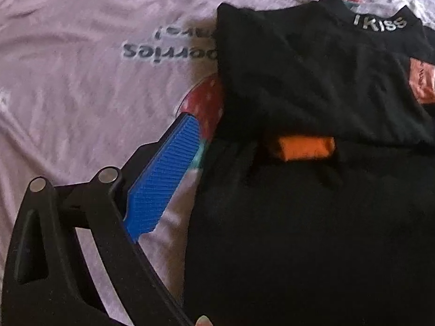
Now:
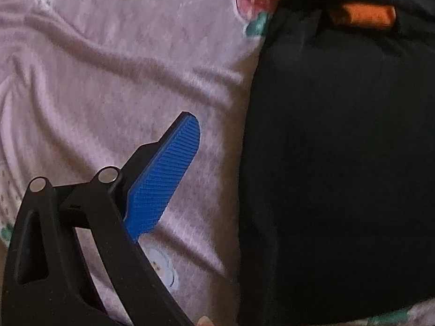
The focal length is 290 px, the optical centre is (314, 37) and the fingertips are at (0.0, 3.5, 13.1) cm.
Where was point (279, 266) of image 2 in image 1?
out of view
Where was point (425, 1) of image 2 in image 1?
[370, 123]
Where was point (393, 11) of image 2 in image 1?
[332, 142]
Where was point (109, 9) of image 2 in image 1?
[58, 121]
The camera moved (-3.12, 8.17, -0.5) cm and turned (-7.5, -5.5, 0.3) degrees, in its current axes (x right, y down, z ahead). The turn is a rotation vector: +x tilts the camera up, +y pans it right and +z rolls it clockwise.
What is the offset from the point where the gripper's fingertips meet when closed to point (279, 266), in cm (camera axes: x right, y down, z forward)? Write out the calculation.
Match in image 1: out of view, so can't triangulate
Depth by eye ≈ 12.9 cm
Right of the camera ≈ -2.1 cm
Down from the camera ≈ 13.5 cm
From the fingertips = (right, down, depth) - fingertips = (-2.1, 13.5, 12.9) - (0.0, 3.5, 13.1) = (-2.1, 10.0, -0.2) cm
Would the fingertips close on that exact spot? no
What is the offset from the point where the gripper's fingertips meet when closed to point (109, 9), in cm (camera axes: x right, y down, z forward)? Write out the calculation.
Match in image 1: (58, 121)
Lens distortion: too large to triangulate
Depth by eye ≈ 21.8 cm
Right of the camera ≈ -19.0 cm
Down from the camera ≈ -2.6 cm
From the fingertips = (right, down, depth) - fingertips = (-19.0, -2.6, 21.8) - (0.0, 3.5, 13.1) = (-19.0, -6.1, 8.7) cm
Would the fingertips close on that exact spot? no
